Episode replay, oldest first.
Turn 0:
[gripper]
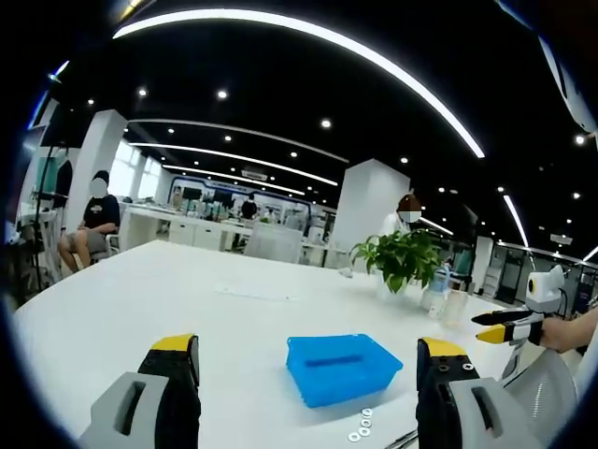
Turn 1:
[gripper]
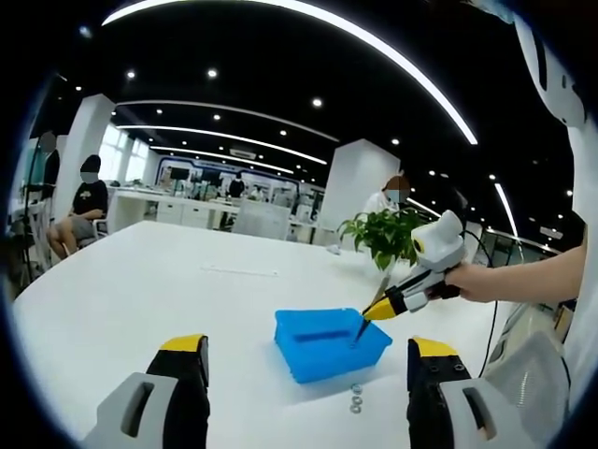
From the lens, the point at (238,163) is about 4.723m away.
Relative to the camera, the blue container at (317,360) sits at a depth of 0.217m.
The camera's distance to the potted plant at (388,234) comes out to 0.707m.
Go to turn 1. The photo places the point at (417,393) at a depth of 0.058m.
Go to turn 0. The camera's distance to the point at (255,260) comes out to 1.082m.
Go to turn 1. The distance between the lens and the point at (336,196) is 3.524m.
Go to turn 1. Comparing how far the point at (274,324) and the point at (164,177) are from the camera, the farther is the point at (164,177).
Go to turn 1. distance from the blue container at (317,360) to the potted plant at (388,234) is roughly 0.598m
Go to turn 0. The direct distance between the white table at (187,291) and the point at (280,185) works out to 4.873m.
